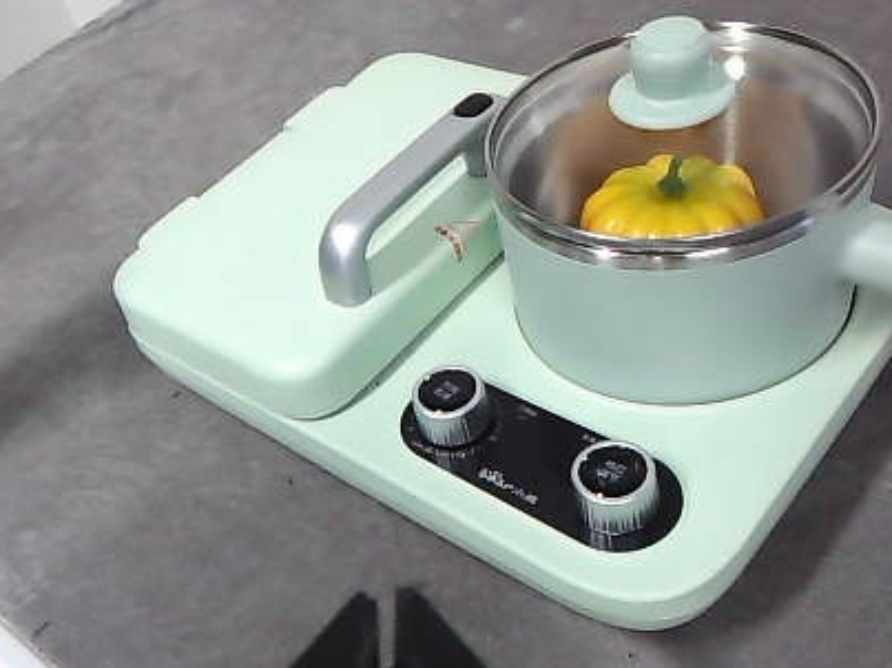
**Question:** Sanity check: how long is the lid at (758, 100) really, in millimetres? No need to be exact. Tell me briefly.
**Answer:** Roughly 156 mm.

